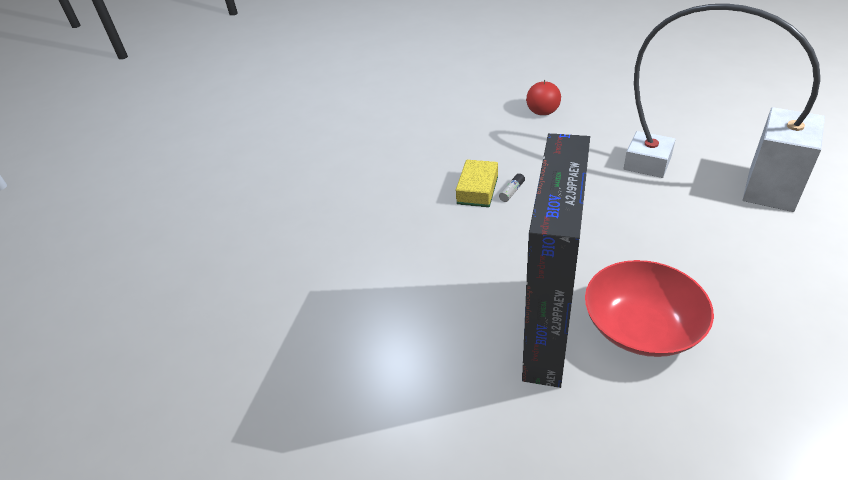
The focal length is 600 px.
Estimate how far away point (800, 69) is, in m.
1.413
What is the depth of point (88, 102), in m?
1.594
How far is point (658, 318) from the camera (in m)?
0.911
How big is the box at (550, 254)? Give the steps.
True size ≈ 34.4 cm
Edges: (535, 383), (566, 134)
Apparent size = √((566 − 535)² + (383 − 134)²) = 251 px
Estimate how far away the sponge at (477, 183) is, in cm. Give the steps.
True size ≈ 7.2 cm
Edges: (458, 181), (495, 185)
Apparent size = √((495 − 458)² + (185 − 181)²) = 37 px
Depth = focal length × true size ÷ apparent size = 600 × 7.2 ÷ 37 = 116.8 cm
